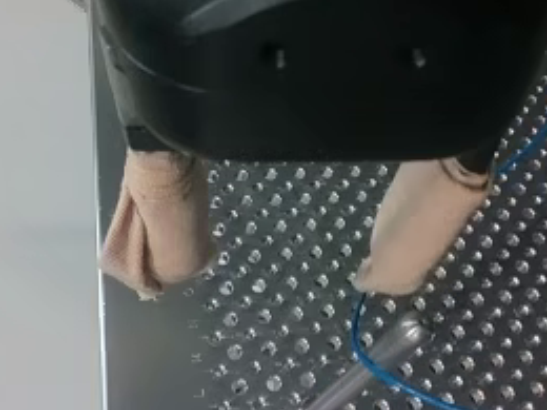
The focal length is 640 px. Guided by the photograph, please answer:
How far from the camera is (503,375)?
0.390 meters

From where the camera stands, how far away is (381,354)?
0.244 meters

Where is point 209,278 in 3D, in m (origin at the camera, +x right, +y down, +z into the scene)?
(-0.039, 0.045, 0.387)

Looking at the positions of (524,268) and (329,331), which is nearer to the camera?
(329,331)

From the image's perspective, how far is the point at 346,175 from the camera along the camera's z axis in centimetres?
44.3

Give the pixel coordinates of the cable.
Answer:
[434,402]

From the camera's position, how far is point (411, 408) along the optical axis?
369 millimetres

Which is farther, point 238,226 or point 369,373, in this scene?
point 238,226

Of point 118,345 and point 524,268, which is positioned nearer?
point 118,345

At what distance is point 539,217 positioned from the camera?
0.457m

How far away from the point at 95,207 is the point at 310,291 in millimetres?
144

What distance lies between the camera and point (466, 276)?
421mm

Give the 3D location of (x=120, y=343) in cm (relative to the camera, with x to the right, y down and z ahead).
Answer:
(-8.6, 7.8, 35.7)

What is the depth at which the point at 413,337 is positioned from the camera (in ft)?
0.737

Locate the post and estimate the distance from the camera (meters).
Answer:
(362, 375), 0.273 meters

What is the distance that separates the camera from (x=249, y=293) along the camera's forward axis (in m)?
0.387

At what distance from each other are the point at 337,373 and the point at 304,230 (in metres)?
0.094

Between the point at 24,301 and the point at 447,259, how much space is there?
0.268 m

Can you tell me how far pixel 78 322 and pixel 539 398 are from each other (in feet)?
0.909
